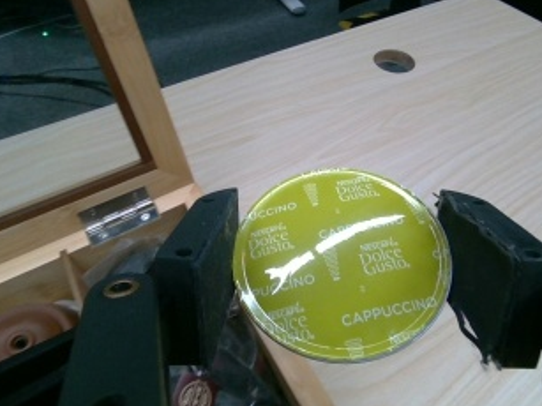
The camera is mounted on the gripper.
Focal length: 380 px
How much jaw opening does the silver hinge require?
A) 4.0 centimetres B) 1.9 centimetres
B) 1.9 centimetres
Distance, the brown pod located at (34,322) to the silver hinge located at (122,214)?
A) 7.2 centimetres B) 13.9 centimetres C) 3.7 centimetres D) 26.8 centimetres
A) 7.2 centimetres
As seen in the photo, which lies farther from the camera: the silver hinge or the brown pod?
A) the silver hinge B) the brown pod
A) the silver hinge
